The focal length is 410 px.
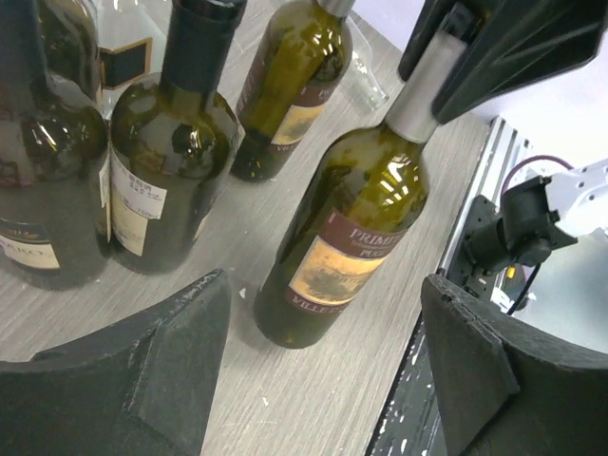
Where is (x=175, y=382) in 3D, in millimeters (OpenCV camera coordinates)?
(-31, 37, 100)

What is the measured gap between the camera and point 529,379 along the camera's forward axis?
2.53 inches

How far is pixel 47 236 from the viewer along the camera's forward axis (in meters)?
0.256

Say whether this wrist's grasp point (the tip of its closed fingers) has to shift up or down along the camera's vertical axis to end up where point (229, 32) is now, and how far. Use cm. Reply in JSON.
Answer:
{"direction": "up", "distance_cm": 10.3}

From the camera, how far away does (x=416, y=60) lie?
0.698ft

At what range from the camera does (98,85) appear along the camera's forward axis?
0.963 ft

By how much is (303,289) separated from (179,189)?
0.112 metres

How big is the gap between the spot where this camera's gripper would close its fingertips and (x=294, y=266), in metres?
0.146

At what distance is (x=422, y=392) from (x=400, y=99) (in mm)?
356

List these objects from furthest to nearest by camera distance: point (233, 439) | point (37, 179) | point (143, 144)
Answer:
point (233, 439), point (143, 144), point (37, 179)

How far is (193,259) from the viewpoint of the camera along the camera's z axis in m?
0.417

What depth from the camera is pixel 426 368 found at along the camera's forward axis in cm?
46.9

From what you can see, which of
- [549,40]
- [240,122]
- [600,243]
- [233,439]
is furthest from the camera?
[600,243]

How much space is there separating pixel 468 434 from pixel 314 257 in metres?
0.188

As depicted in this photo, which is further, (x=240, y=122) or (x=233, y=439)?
(x=240, y=122)

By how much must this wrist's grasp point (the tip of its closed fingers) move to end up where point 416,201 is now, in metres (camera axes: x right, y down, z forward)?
(0.061, -0.035, 0.095)

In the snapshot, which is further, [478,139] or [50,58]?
[478,139]

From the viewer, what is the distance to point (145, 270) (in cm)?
38.2

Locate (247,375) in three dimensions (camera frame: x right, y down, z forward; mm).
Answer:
(-53, 140, 392)

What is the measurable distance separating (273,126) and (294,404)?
266 mm

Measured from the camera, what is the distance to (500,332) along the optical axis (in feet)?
0.280

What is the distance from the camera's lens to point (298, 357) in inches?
16.45

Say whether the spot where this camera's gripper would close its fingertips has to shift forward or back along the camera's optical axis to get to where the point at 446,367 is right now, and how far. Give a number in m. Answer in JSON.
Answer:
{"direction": "back", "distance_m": 0.037}

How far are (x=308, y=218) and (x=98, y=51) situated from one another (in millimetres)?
180

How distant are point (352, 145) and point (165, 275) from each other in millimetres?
245

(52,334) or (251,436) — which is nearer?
(52,334)

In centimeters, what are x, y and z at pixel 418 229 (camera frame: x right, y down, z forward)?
(15.6, 0.2, 55.1)
